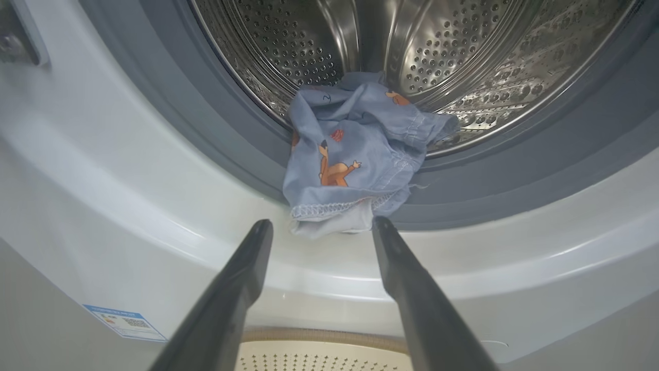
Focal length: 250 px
The distance from the camera to the washing machine located at (128, 169) is 15 cm.
Between the clothes located at (350, 154) and the drum located at (463, 52), the distance is 36 cm.
Between the drum located at (463, 52) and the point at (514, 343), the one lying at greater depth is the drum located at (463, 52).
The clothes located at (350, 154) has a depth from the camera of 17 cm.
Measured from the camera, the closer of the point at (473, 141) and the point at (210, 68) is the point at (210, 68).
The point at (366, 172) is at a depth of 17 cm.
